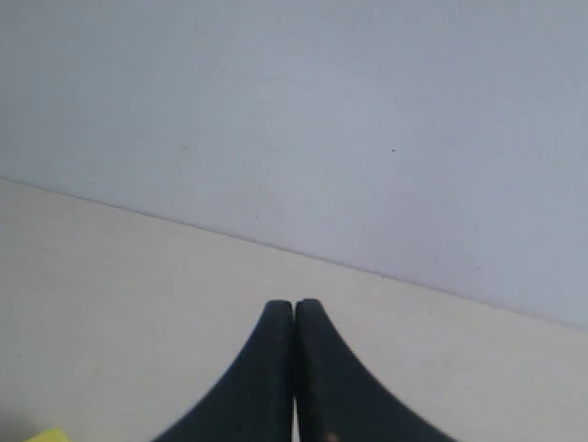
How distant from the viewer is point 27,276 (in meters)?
0.587

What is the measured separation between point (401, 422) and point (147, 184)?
598 millimetres

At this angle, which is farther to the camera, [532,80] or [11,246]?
[11,246]

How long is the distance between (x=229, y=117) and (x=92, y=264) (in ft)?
0.875

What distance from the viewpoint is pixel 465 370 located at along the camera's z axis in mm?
465

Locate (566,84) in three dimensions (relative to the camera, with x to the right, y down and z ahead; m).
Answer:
(0.203, -0.102, 0.355)

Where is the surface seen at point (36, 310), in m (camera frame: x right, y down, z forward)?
(-0.294, 0.101, 0.544)

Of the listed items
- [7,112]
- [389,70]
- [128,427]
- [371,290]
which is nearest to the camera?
[389,70]

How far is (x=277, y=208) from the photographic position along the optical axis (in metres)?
0.558

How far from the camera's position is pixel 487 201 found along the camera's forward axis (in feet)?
1.451

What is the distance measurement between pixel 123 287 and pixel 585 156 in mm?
491

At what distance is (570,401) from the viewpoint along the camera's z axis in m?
0.437

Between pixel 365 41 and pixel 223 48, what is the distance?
0.139 m

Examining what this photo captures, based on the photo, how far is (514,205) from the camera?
1.425 feet

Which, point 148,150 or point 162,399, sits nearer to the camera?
point 162,399

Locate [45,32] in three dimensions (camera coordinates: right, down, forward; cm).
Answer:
(-27.7, -21.0, 52.0)

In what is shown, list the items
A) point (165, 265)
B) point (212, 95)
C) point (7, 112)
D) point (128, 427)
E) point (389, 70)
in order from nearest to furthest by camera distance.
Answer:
1. point (389, 70)
2. point (128, 427)
3. point (212, 95)
4. point (165, 265)
5. point (7, 112)

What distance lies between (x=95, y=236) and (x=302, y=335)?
604mm

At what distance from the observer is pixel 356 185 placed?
1.610 feet

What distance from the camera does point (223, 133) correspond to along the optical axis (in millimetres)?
517

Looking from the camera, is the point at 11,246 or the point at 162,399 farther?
the point at 11,246

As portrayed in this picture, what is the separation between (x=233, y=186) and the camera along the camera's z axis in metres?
0.564

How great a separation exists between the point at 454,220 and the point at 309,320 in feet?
1.310
